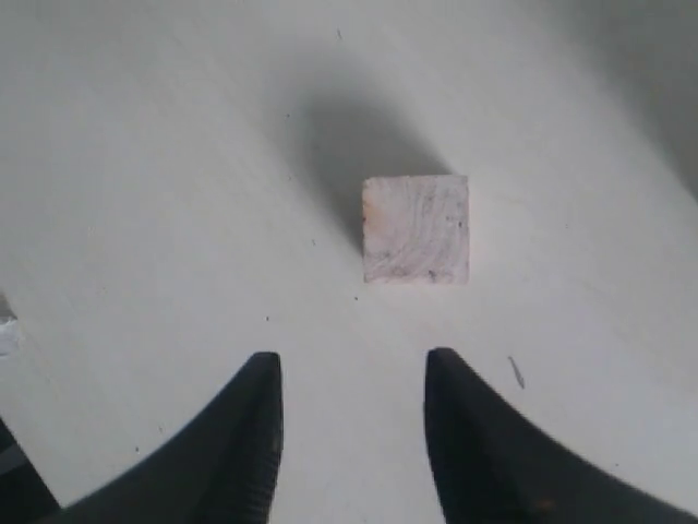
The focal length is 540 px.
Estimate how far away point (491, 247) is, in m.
0.232
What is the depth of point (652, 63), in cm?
22.0
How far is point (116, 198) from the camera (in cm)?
26.5
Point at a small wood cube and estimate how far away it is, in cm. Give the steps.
Pixel: (416, 215)
Edge pixels: (414, 177), (416, 282)
Apparent size = sqrt((416 - 414)^2 + (282 - 177)^2) = 105 px
Physical size: about 3.9 cm
Depth = focal length * physical size / apparent size = 540 * 3.9 / 105 = 20.1 cm
